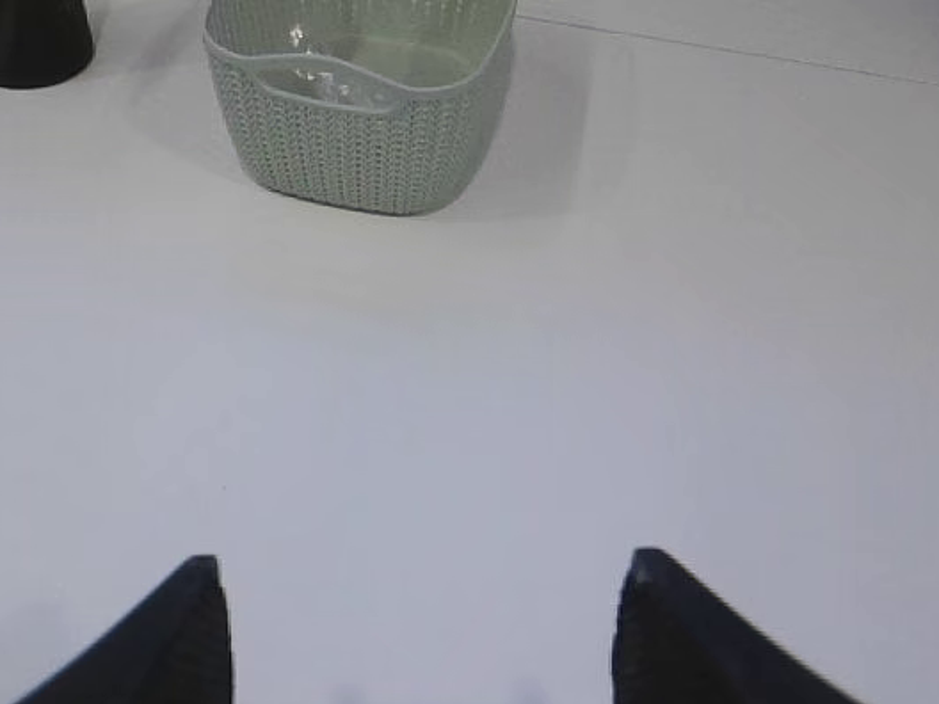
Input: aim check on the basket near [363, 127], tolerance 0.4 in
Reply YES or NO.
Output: NO
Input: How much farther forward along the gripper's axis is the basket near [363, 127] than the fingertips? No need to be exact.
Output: ~14 in
